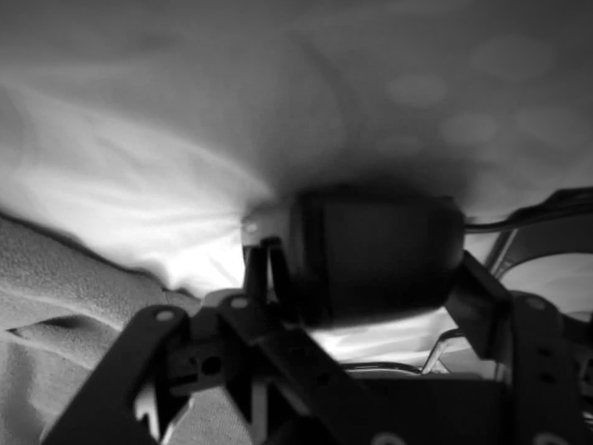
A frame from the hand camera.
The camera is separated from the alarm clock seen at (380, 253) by 13cm.
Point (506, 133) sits 12cm from the camera.
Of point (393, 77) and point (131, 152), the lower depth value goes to point (393, 77).
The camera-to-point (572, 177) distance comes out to 14cm.
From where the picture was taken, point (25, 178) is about 16cm away.
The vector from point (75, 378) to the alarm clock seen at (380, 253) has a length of 25cm.
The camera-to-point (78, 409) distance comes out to 8cm.
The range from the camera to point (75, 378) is 29cm.
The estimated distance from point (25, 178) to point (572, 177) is 18cm.
